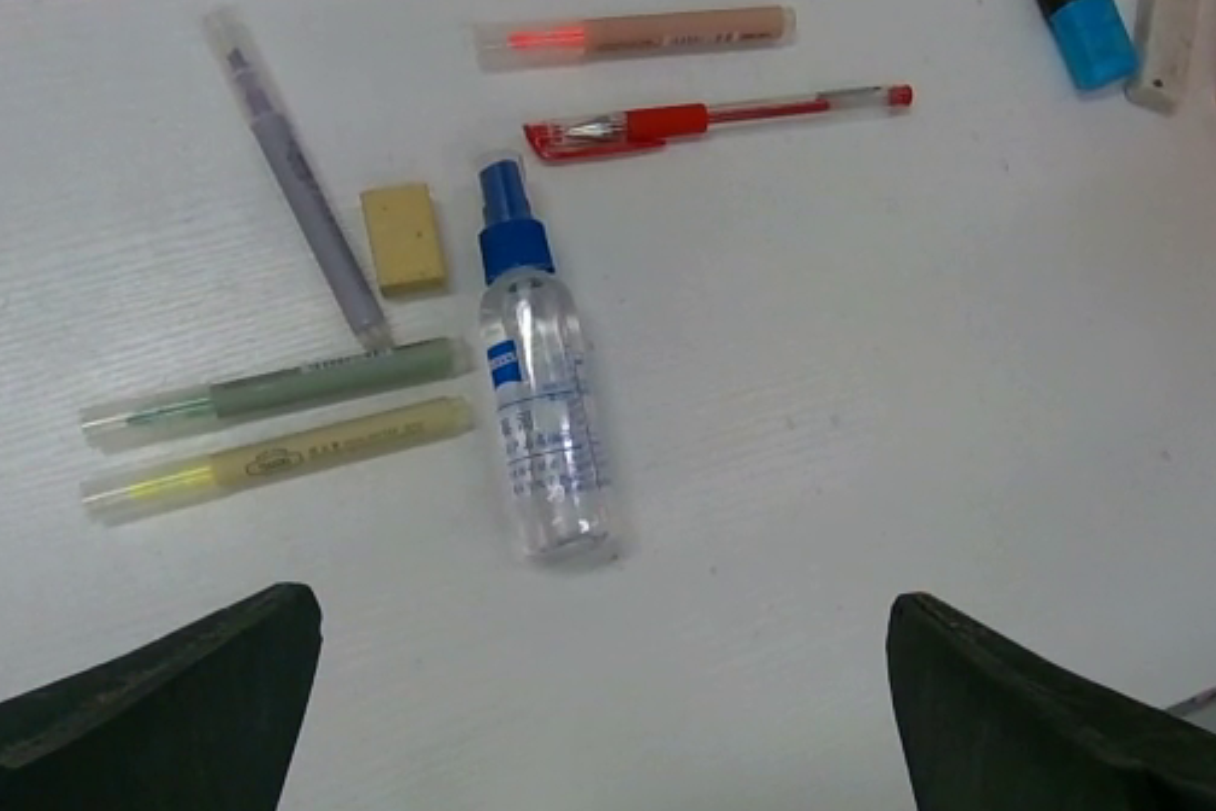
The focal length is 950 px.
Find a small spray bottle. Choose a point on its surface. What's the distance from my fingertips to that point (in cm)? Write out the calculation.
Where the fingertips would meet: at (597, 607), depth ~ 14.9 cm
Small spray bottle: at (541, 401), depth ~ 29.1 cm
Ahead = object depth - fingertip depth = 29.1 - 14.9 = 14.2 cm
Right of the fingertips ~ -2.2 cm
Down from the fingertips ~ -4.7 cm
Distance = sqrt(ahead**2 + right**2 + down**2) = sqrt(14.2**2 + (-2.2)**2 + (-4.7)**2) = 15.1 cm
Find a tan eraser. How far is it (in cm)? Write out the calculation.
Location: (404, 235)
Opposite edges: (395, 187), (413, 294)
Apparent size = sqrt((413 - 395)**2 + (294 - 187)**2) = 109 px
Real size ~ 3.5 cm
Distance = focal length * real size / apparent size = 950 * 3.5 / 109 = 30.5 cm
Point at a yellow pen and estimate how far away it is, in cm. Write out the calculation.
Location: (269, 457)
Opposite edges: (86, 506), (471, 414)
Apparent size = sqrt((471 - 86)**2 + (506 - 414)**2) = 396 px
Real size ~ 12.1 cm
Distance = focal length * real size / apparent size = 950 * 12.1 / 396 = 29.0 cm
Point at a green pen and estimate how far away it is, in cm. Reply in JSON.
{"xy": [269, 389], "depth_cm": 29.3}
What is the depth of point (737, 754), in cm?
32.5
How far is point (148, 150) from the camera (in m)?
0.30
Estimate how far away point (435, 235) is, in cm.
30.6
